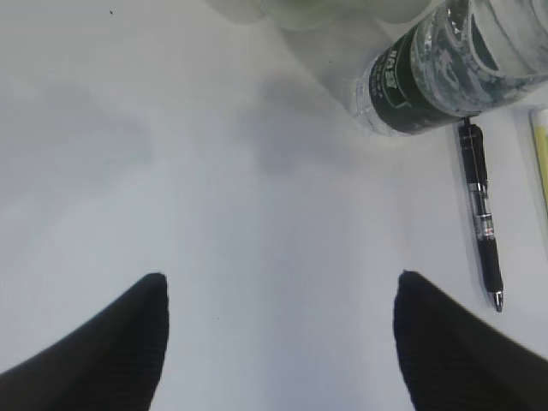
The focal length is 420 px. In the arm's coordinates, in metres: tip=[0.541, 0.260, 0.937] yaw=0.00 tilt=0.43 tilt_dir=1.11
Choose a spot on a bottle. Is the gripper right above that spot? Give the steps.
Bottle: at (445, 69)
Where the gripper would land: (231, 242)
Error right in the picture: about 0.086 m
Error up in the picture: about 0.089 m
Picture right, in the arm's axes = (cos(yaw), sin(yaw)) = (cos(0.00), sin(0.00)) = (1.000, 0.000)
Picture up, in the arm's axes = (-sin(yaw), cos(yaw)) = (0.000, 1.000)
Move = error right * picture right + error up * picture up = 0.086 * (1.000, 0.000) + 0.089 * (0.000, 1.000) = (0.086, 0.089) m
Target = tip + move = (0.541, 0.260) + (0.086, 0.089) = (0.627, 0.349) m
Length of the move = sqrt(0.086^2 + 0.089^2) = 0.124 m
Lined up (within 0.02 m)? 0.124 >= 0.02, so no
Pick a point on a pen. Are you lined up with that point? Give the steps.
Pen: at (482, 215)
Where the gripper would land: (231, 242)
Error right in the picture: about 0.181 m
Error up in the picture: about 0.019 m
Picture right, in the arm's axes = (cos(yaw), sin(yaw)) = (cos(0.00), sin(0.00)) = (1.000, 0.000)
Picture up, in the arm's axes = (-sin(yaw), cos(yaw)) = (0.000, 1.000)
Move = error right * picture right + error up * picture up = 0.181 * (1.000, 0.000) + 0.019 * (0.000, 1.000) = (0.181, 0.019) m
Target = tip + move = (0.541, 0.260) + (0.181, 0.019) = (0.722, 0.279) m
Length of the move = sqrt(0.181^2 + 0.019^2) = 0.182 m
Lined up (within 0.02 m)? 0.182 >= 0.02, so no
